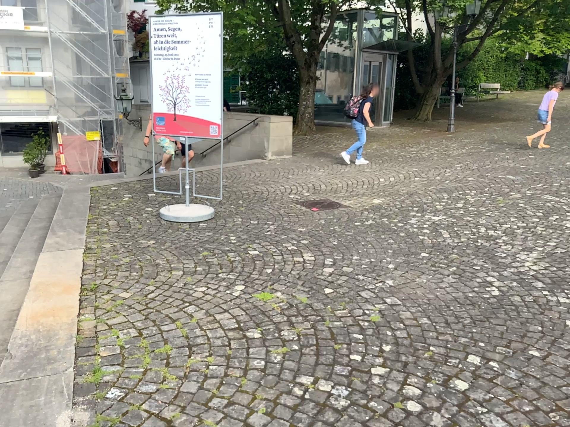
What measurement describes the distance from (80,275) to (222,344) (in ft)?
5.10

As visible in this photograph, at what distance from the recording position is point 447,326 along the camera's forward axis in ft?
9.86

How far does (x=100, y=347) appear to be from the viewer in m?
2.67

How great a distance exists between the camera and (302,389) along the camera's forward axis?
2332mm

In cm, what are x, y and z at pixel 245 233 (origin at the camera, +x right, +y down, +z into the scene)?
(-36, 20, 491)

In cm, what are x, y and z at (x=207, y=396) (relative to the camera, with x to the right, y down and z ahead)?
(-35, 87, 226)

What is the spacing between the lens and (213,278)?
370cm

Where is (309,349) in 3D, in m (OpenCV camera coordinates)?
(0.17, 0.77, 2.71)

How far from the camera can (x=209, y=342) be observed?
2756 millimetres

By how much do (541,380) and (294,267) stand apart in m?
2.02

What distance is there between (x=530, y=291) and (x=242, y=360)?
229cm

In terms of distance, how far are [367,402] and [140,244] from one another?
2.92 m

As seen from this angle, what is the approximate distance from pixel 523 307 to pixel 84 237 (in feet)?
12.9

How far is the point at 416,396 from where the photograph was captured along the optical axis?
2307 millimetres

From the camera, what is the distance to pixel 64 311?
3104 millimetres

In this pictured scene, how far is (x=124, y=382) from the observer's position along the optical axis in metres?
2.35

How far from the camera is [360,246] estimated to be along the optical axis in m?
4.56

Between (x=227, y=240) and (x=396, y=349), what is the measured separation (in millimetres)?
2332
